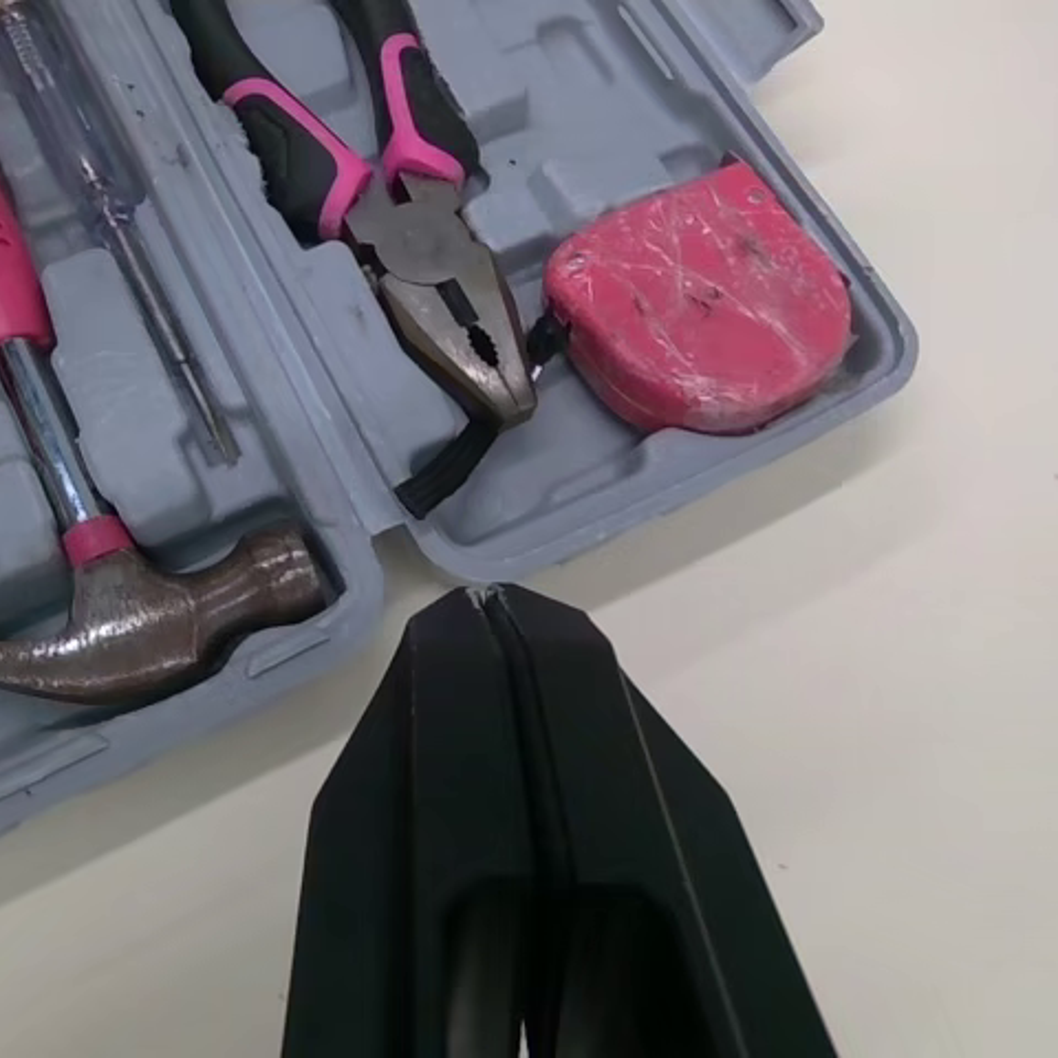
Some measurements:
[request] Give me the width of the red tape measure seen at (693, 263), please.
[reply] approximately 0.057 meters
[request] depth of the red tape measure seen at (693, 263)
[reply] approximately 0.179 meters
